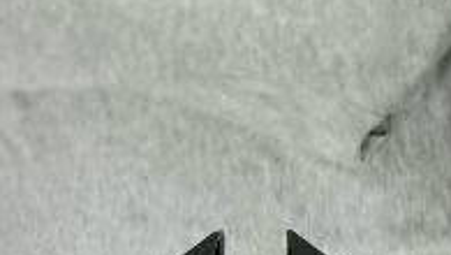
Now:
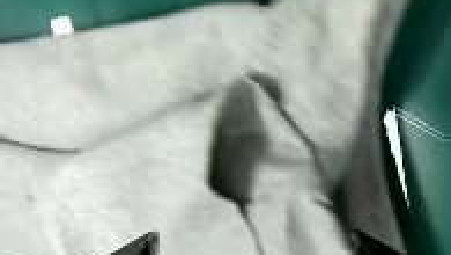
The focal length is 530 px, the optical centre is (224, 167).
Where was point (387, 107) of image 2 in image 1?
moved
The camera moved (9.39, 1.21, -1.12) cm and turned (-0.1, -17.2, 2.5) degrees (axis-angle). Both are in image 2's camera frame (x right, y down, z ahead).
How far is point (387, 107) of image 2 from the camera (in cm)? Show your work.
In image 1: it moved, so can't triangulate
Depth ≈ 23.4 cm
